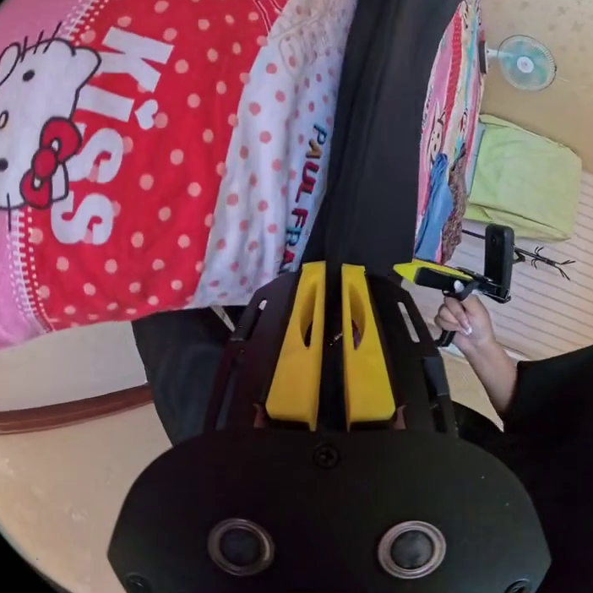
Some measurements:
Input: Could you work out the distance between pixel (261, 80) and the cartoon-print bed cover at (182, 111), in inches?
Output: 1.8 in
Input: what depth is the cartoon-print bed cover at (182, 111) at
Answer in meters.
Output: 0.075 m
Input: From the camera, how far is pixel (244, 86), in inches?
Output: 3.4 in
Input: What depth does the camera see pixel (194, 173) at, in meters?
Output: 0.093 m
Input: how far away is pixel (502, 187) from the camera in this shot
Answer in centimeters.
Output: 117.6 cm
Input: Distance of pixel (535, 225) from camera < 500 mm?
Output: No
